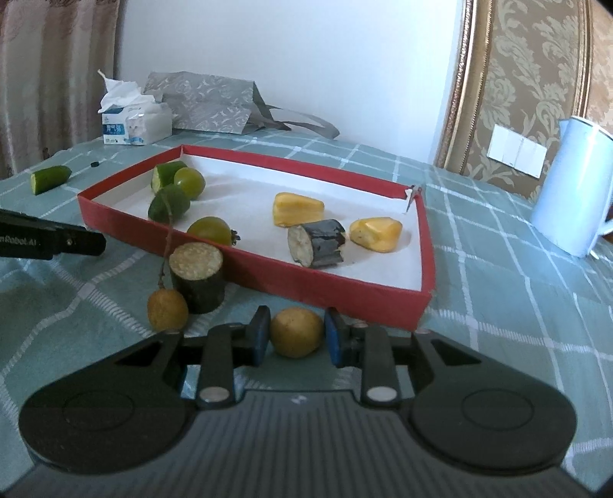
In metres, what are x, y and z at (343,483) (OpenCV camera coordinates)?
(0.007, 0.038, 0.033)

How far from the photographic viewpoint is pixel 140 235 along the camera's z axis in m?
0.21

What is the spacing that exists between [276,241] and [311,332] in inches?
5.01

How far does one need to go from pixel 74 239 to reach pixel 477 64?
30.96 inches

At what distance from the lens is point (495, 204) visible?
42.6 centimetres

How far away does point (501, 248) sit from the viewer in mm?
296

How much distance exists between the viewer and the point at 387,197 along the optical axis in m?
0.32

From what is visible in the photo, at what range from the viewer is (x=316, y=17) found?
2.037ft

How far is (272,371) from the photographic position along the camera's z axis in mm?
141

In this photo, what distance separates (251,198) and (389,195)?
159 mm

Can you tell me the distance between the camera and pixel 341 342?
0.325 feet

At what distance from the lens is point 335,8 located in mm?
591

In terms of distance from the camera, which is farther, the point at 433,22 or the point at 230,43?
the point at 230,43

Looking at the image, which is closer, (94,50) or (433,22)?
(433,22)

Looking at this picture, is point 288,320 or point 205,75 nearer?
point 288,320

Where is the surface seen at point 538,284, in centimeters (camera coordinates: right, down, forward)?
(27.7, 4.7, 24.0)

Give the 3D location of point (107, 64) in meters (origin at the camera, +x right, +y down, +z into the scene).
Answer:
(-0.797, -0.750, 0.819)

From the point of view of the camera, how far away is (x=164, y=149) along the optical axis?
452mm

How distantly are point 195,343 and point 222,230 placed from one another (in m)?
0.12

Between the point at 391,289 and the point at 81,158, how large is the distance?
544 millimetres

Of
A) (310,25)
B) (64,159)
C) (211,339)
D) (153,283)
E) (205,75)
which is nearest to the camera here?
(211,339)

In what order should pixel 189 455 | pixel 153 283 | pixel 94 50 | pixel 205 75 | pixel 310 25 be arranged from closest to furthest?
pixel 189 455 → pixel 153 283 → pixel 205 75 → pixel 310 25 → pixel 94 50

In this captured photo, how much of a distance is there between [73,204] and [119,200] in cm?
7.3
